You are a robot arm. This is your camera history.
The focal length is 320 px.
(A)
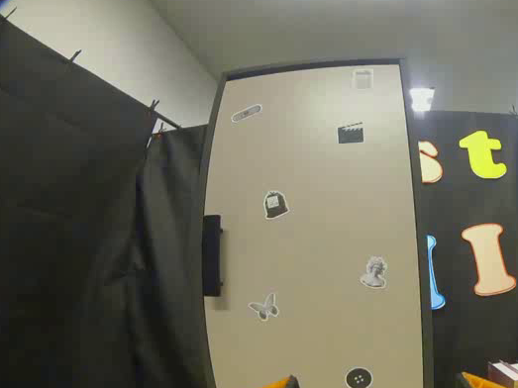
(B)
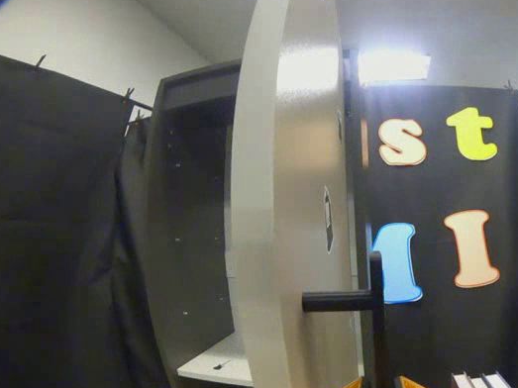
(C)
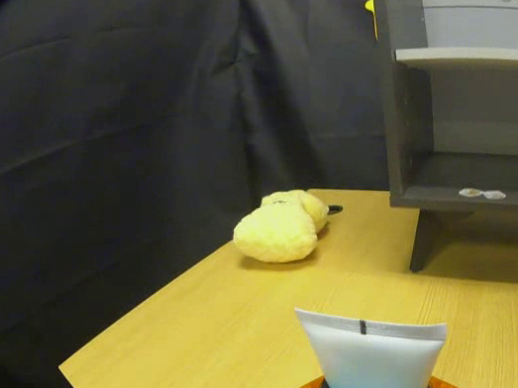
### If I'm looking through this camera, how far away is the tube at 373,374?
0.084m or so.

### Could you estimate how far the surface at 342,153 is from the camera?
0.929m, roughly.

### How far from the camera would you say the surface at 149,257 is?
The surface at 149,257 sits about 0.886m away.

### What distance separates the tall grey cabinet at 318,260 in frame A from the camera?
About 0.469m.

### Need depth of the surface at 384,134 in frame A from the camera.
Estimated at 0.498m.

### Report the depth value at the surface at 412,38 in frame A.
About 2.084m from the camera.

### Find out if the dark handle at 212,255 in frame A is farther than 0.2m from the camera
Yes.

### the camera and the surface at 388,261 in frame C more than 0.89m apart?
No.

